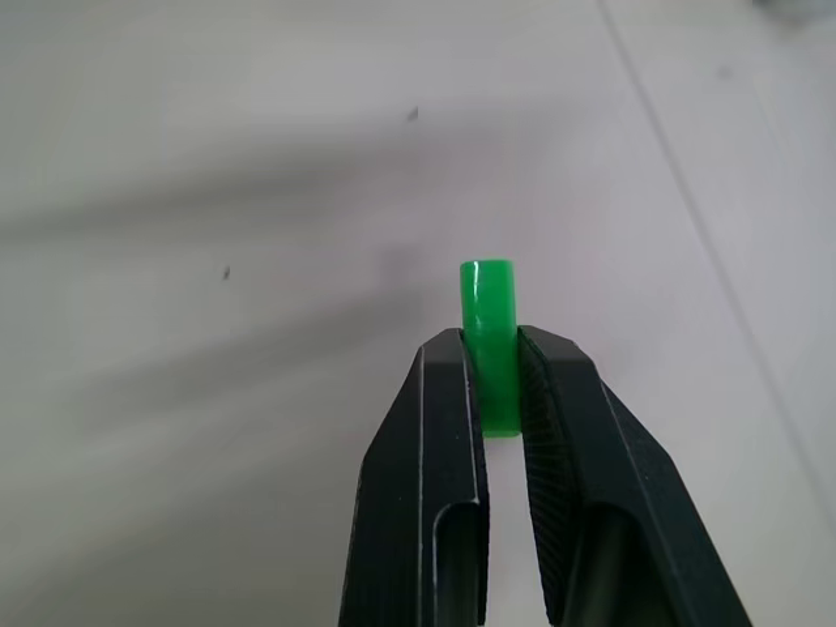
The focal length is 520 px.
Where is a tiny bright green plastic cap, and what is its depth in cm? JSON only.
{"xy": [490, 335], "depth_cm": 9.2}
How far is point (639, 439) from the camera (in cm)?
6.7
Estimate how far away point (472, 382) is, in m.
0.077
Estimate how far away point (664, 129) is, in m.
0.237
